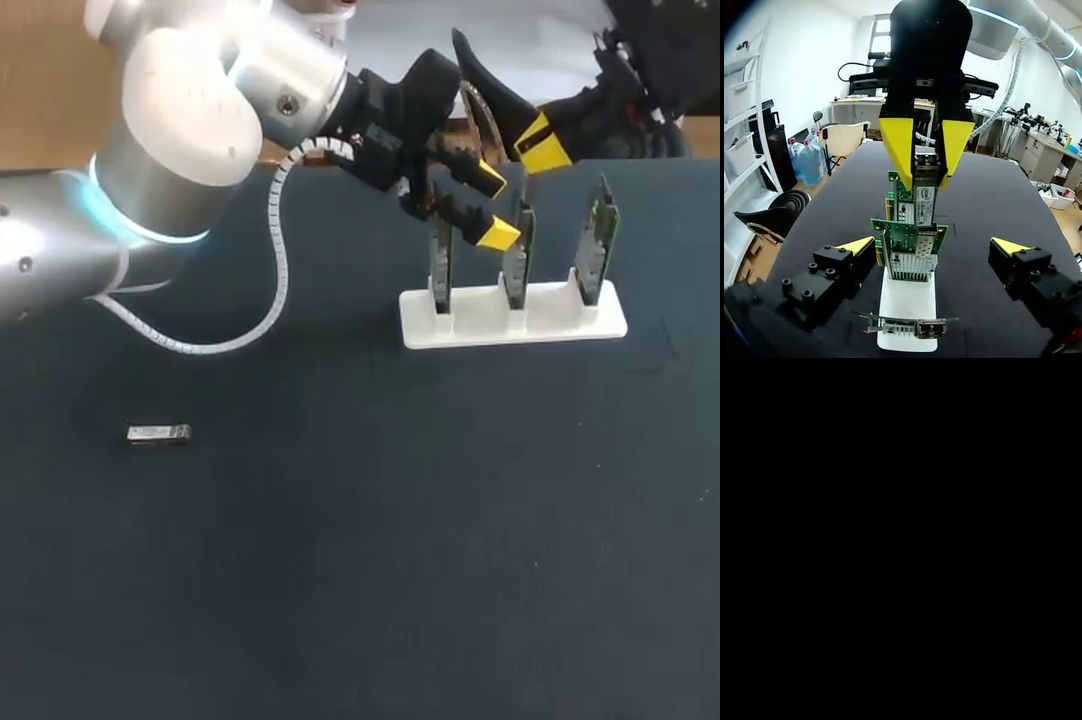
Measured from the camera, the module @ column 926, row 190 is 11 cm away.
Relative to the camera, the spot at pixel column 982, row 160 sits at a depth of 57 cm.
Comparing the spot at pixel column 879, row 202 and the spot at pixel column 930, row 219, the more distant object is the spot at pixel column 879, row 202.
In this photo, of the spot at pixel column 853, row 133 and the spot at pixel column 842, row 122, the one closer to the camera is the spot at pixel column 853, row 133.
